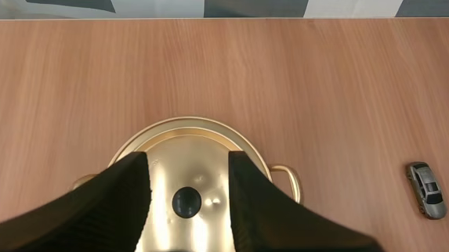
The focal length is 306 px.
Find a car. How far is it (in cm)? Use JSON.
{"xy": [426, 190], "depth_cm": 36.7}
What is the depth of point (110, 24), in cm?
44.7
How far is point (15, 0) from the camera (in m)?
0.526
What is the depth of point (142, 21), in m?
0.453
